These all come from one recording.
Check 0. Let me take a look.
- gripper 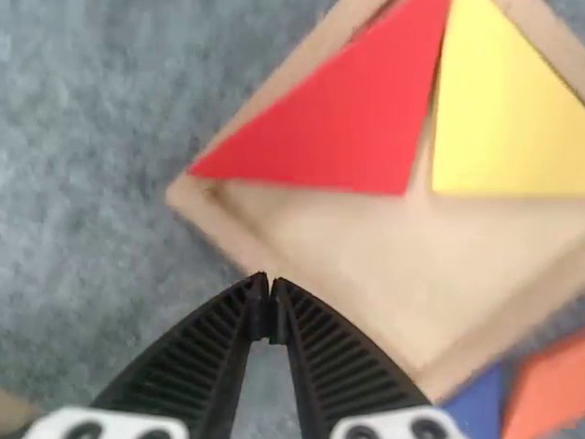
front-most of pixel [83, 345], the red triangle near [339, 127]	The red triangle near [339, 127].
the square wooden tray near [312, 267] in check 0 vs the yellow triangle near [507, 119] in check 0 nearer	The yellow triangle.
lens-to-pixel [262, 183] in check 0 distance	143 millimeters.
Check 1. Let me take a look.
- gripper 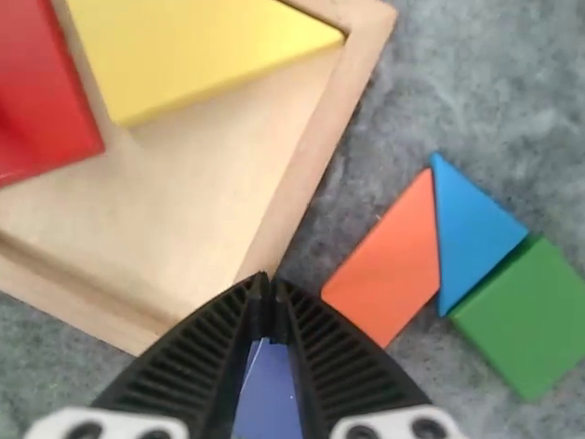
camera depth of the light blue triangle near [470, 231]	118 millimeters.
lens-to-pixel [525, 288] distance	118 millimeters.
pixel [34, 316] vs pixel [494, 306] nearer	Pixel [494, 306].
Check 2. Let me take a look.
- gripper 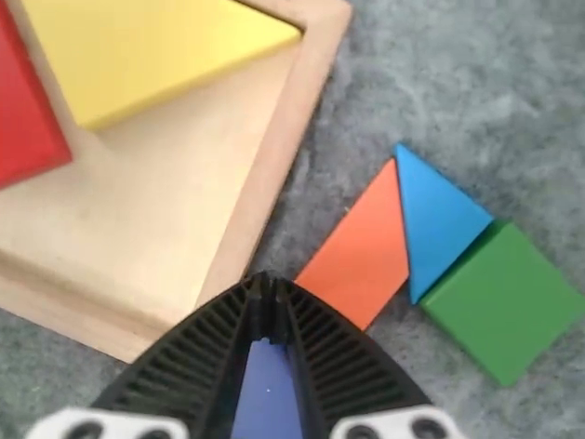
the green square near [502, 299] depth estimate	120 millimeters.
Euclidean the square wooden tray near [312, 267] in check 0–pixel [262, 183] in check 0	34 millimeters.
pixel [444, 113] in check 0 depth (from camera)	126 millimeters.
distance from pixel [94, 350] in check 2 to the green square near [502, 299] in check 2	129 millimeters.
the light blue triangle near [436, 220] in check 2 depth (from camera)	120 millimeters.
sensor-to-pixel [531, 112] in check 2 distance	121 millimeters.
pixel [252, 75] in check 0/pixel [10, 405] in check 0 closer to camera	Pixel [252, 75] in check 0.
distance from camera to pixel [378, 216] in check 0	143 millimeters.
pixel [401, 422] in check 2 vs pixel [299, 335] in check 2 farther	Pixel [299, 335] in check 2.
